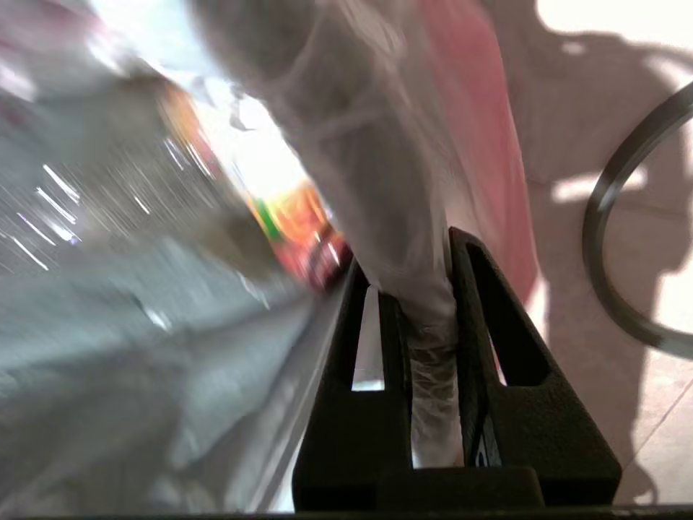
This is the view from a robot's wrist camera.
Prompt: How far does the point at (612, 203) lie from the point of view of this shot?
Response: 35.1cm.

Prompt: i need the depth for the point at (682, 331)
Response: I'd say 39.4cm.

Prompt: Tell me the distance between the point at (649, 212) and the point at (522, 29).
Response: Best guess: 17.3cm.

